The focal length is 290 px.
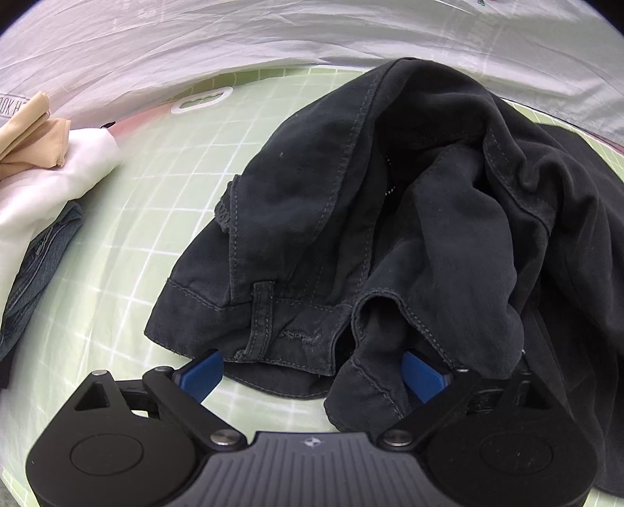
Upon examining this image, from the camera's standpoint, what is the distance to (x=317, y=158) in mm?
116

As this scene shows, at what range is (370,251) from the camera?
147 millimetres

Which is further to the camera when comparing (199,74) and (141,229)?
(199,74)

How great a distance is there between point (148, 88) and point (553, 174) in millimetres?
461

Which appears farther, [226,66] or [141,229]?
[226,66]

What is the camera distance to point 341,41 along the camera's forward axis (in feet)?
0.989

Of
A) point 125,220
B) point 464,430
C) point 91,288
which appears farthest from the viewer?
point 125,220

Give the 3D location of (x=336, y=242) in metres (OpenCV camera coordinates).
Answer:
(0.012, -0.023, 0.145)

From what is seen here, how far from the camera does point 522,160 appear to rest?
0.093 metres

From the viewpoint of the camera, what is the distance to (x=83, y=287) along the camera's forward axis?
0.741ft

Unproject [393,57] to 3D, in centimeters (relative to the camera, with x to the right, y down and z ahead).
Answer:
(11.2, -31.8, 30.2)

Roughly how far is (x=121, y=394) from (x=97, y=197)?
1.078ft

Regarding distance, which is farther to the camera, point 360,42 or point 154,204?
point 360,42

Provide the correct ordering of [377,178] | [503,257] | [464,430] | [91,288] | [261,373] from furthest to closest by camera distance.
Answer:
[91,288], [261,373], [377,178], [503,257], [464,430]

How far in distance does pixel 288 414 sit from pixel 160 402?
0.354 feet

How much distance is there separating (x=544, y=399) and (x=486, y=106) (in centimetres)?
11.5

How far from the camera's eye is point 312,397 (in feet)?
0.557

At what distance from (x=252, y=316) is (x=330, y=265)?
4.9 centimetres

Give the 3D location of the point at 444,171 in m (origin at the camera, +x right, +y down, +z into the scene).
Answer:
(0.056, -0.050, 0.110)

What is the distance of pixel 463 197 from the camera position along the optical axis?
105 mm

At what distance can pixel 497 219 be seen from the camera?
0.324 ft

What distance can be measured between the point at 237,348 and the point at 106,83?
0.445 m

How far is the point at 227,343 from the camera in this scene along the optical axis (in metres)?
0.157
